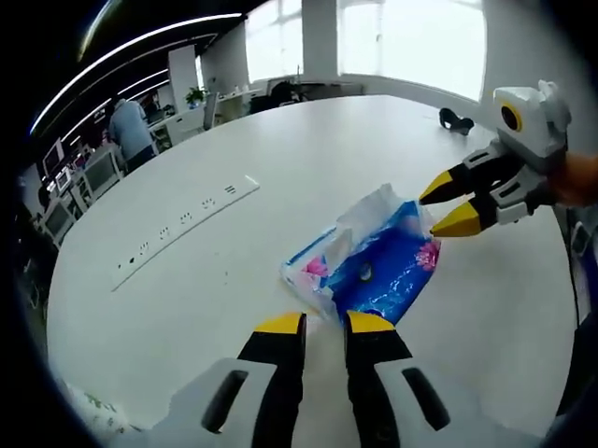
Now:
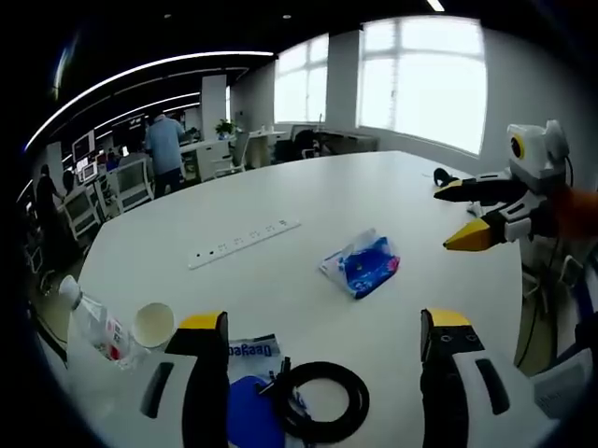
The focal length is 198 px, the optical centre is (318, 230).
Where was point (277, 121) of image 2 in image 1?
[252, 81]
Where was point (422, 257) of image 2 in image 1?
hidden
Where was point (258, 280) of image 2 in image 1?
[179, 312]
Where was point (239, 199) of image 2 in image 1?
[185, 166]
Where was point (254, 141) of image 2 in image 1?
[228, 103]
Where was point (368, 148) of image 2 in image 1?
[354, 93]
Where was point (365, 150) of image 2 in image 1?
[351, 94]
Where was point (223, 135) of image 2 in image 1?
[195, 104]
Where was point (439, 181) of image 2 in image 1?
[447, 123]
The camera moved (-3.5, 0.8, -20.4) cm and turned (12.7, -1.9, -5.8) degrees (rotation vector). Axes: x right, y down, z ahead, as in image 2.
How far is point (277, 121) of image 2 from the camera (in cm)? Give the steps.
Same point in image 1: (252, 81)
Lens distortion: too large to triangulate
Estimated depth ≈ 390.0 cm
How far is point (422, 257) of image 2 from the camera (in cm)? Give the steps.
Same point in image 1: hidden, so can't triangulate
Estimated depth ≈ 40.0 cm
